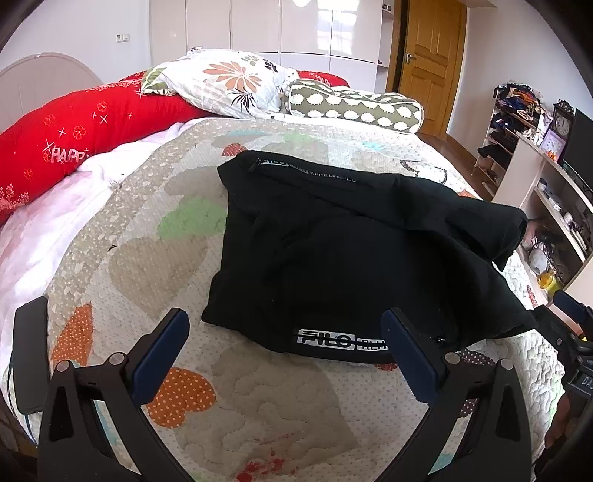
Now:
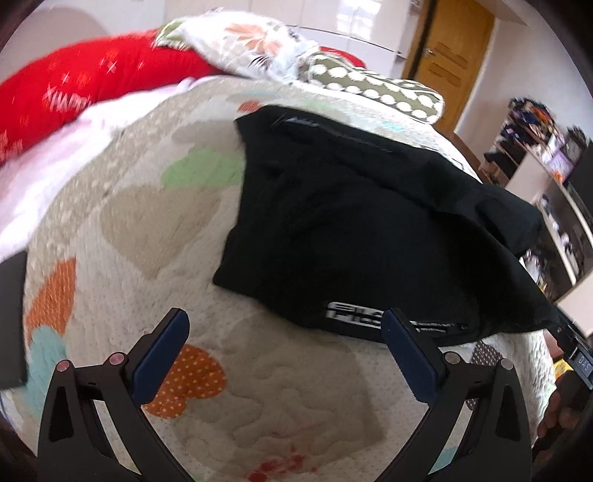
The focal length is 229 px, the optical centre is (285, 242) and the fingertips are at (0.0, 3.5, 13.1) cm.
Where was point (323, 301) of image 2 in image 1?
[294, 328]
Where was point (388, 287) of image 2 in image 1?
[360, 308]
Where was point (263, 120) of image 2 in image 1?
[242, 165]
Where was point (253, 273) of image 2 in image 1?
[236, 309]
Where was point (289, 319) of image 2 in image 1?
[265, 346]
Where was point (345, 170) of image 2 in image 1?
[320, 203]
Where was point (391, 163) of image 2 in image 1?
[359, 192]
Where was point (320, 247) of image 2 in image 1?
[290, 282]
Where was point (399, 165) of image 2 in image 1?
[366, 193]
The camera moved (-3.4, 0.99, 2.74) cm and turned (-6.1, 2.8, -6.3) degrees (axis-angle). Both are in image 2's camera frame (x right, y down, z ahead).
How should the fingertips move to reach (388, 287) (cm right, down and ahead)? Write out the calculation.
Same point in image 1: (360, 308)
Lens distortion: too large to triangulate
Depth ≈ 15.0 cm
Right of the camera ≈ 7.4 cm
Down from the camera ≈ 3.2 cm
From the fingertips = (right, down, depth) - fingertips = (7.4, 3.2, 15.0) - (0.0, 3.5, 13.1) = (7.4, -0.3, 1.9) cm
Would the fingertips close on that exact spot? no
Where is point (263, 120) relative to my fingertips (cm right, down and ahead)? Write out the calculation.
Same point in image 1: (242, 165)
Lens distortion: large, but it mostly cancels out here
With the camera's turn undone = (242, 165) rotated by (6.1, -2.8, 6.3) degrees = (239, 131)
Shift in x = 239 - 263 = -24 px
Pixels from centre = 239 - 285 = -46 px
Depth = (focal length · move right - pixels from centre · move ahead) / shift = (229 · (-3.4) - (-46) · 2.74) / (-24) = (-778.6 - (-126.04)) / (-24) = -652.56 / (-24) = 27.2 cm
Right of the camera ≈ -2.8 cm
Down from the camera ≈ -16.2 cm
From the fingertips = (right, down, depth) - fingertips = (-2.8, -16.2, 27.2) - (0.0, 3.5, 13.1) = (-2.8, -19.7, 14.1) cm
Would the fingertips close on that exact spot? no
